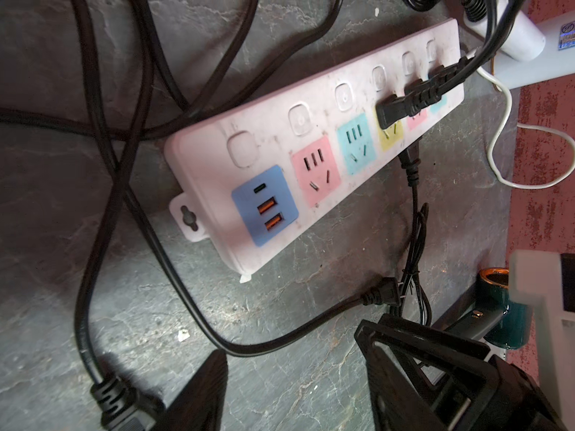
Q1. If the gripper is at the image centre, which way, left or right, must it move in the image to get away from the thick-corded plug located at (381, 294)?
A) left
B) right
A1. A

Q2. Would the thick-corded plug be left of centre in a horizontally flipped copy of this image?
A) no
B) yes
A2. B

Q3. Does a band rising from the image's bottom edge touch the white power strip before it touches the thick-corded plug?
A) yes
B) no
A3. B

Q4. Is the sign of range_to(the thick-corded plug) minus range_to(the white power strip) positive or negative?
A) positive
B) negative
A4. A

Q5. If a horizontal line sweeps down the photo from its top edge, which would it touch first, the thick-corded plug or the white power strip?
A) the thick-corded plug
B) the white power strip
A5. B

